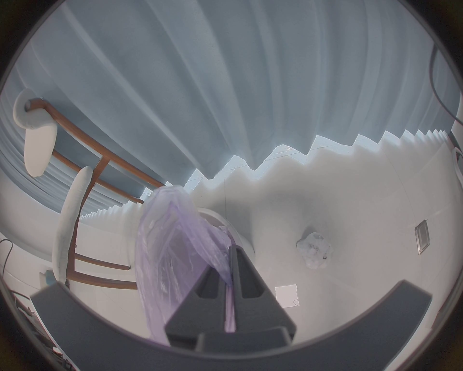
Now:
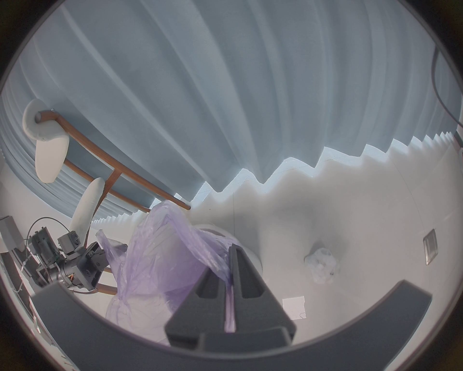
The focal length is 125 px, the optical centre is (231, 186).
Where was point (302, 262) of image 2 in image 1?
[294, 248]
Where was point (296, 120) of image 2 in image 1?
[289, 106]
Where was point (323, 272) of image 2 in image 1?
[316, 257]
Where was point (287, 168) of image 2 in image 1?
[279, 155]
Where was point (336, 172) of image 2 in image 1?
[327, 161]
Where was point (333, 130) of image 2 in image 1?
[325, 119]
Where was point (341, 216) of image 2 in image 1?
[332, 202]
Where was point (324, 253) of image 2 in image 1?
[317, 237]
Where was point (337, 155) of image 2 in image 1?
[329, 144]
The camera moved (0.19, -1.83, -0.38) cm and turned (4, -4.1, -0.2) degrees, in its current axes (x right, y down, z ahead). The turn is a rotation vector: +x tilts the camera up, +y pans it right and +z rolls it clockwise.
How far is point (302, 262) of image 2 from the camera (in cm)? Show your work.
In image 1: (294, 248)
Lens distortion: too large to triangulate
Depth by eye ~ 32.9 cm
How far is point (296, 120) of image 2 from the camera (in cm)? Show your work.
In image 1: (289, 106)
Lens distortion: too large to triangulate
Depth by eye ~ 34.1 cm
